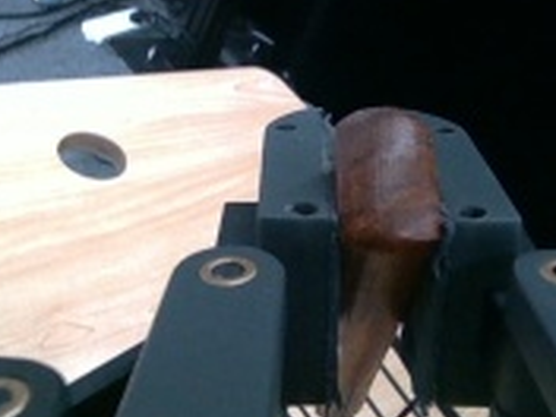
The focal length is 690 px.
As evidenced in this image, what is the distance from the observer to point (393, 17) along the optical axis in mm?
1433

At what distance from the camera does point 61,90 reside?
1.771 ft

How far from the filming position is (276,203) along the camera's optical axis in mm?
87

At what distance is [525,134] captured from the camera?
1275 mm

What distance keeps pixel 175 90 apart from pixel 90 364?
0.297 m

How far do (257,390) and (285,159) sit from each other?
4.4 centimetres

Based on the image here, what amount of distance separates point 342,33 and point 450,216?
4.972 ft

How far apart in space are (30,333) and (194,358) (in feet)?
1.129

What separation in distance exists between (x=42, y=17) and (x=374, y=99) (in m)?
0.903

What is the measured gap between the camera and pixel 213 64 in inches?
72.84

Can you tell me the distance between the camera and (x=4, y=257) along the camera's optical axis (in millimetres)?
409

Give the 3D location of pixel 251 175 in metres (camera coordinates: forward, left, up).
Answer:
(0.565, 0.021, 0.028)

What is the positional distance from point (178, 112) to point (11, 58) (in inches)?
47.06

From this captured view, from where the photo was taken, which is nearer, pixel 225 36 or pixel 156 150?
pixel 156 150

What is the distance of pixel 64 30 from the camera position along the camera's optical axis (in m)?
1.788

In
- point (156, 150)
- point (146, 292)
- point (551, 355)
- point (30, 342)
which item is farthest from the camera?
point (156, 150)

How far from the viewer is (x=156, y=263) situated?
0.453 meters

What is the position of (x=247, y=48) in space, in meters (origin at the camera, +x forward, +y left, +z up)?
(1.753, 0.076, 0.412)

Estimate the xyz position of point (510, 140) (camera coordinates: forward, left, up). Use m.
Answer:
(1.304, -0.452, 0.133)

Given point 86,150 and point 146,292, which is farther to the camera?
point 86,150

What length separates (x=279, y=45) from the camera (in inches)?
66.69

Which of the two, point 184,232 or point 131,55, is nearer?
point 184,232

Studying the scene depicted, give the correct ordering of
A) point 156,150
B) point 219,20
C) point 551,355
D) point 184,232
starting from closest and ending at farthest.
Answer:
1. point 551,355
2. point 184,232
3. point 156,150
4. point 219,20
